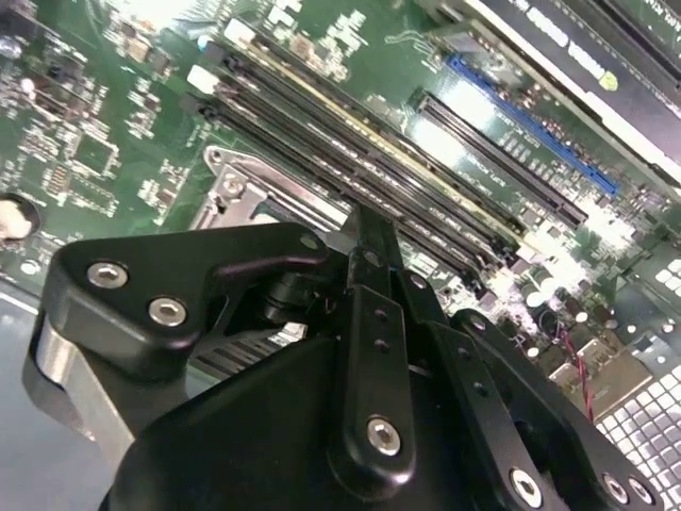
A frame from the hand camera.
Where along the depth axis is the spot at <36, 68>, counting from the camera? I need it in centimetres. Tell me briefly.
The camera is separated from the spot at <36, 68> by 17.0 cm.
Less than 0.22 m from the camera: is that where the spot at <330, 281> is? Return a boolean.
true
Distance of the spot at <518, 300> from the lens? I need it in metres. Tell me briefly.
The camera sees the spot at <518, 300> at a depth of 0.215 m.
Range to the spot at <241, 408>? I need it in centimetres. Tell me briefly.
The spot at <241, 408> sits 6.7 cm from the camera.
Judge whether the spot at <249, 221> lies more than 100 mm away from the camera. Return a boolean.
true
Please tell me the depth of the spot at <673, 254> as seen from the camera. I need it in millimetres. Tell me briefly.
In this image, the depth of the spot at <673, 254> is roughly 188 mm.
